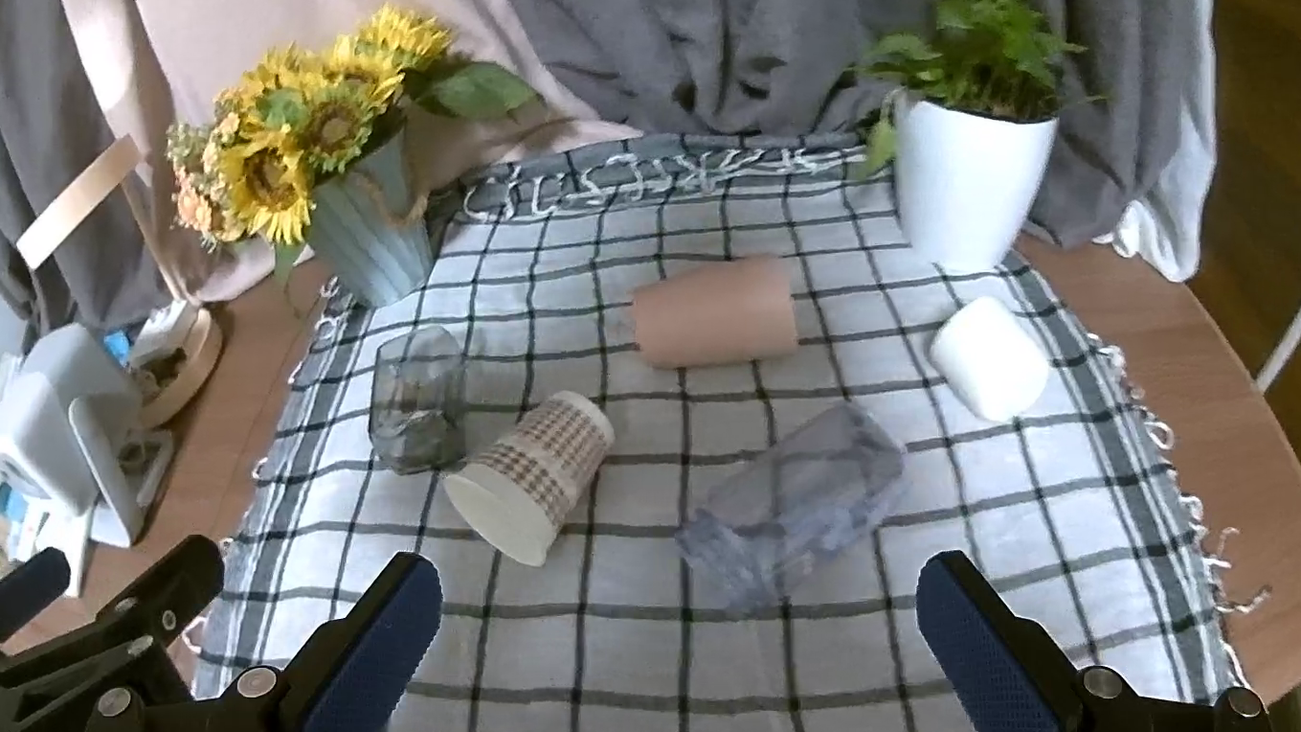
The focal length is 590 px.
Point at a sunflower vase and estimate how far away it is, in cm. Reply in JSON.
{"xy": [371, 237], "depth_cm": 46.9}
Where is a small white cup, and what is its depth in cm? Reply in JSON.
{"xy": [990, 357], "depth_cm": 33.6}
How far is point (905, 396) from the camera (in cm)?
38.7
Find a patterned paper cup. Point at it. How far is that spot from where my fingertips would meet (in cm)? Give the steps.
Where the fingertips would meet: at (681, 551), depth ≈ 12.9 cm
Patterned paper cup: at (535, 467), depth ≈ 31.8 cm
Forward = object depth − fingertip depth = 31.8 − 12.9 = 18.9 cm
Right of the fingertips ≈ -7.9 cm
Down from the fingertips ≈ 0.7 cm
Total distance = √(forward² + right² + down²) = √(18.9² + (-7.9)² + 0.7²) = 20.5 cm
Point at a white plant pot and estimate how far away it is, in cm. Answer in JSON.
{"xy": [969, 191], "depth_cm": 40.3}
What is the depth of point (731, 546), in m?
0.270
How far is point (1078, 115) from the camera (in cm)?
39.8
